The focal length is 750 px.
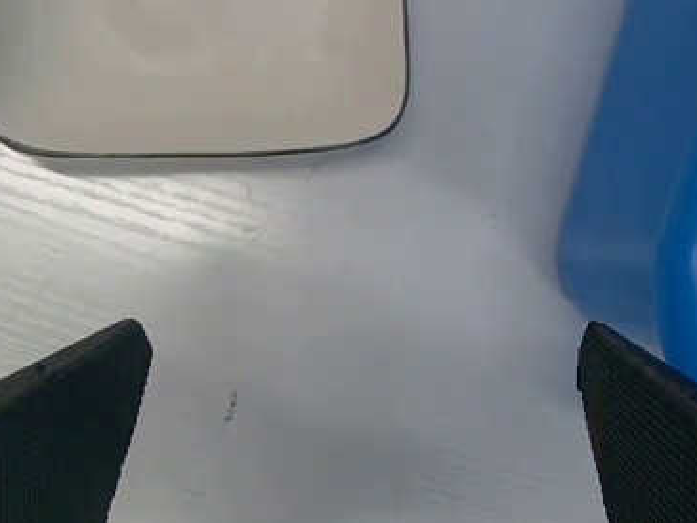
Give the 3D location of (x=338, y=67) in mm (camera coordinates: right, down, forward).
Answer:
(-4, -80, 307)

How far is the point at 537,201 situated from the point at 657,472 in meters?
0.232

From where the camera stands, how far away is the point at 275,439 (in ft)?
0.997

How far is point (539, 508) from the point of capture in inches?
12.75

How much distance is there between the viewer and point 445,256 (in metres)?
0.316

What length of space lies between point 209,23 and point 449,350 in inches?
6.49

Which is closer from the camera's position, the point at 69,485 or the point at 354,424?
the point at 69,485

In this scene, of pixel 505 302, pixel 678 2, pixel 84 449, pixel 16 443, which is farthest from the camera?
pixel 505 302

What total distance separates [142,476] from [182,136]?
13.3 cm

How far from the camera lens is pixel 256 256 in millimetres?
302

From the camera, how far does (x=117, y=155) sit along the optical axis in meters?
0.280

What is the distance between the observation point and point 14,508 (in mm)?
99

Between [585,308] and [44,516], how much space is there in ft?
0.829

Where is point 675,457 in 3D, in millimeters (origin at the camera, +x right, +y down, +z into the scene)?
(43, 26, 96)

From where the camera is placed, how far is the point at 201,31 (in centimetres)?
29.8

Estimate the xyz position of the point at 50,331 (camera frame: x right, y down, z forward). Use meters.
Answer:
(-0.112, 0.026, 0.289)

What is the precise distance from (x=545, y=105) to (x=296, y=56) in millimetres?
110

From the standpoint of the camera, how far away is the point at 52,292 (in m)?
0.289

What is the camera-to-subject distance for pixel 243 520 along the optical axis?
302 millimetres

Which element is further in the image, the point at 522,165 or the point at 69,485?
the point at 522,165

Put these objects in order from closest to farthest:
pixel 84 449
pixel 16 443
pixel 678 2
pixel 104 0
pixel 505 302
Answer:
pixel 16 443 → pixel 84 449 → pixel 678 2 → pixel 104 0 → pixel 505 302

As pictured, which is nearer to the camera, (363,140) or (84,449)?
(84,449)

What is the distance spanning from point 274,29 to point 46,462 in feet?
0.756
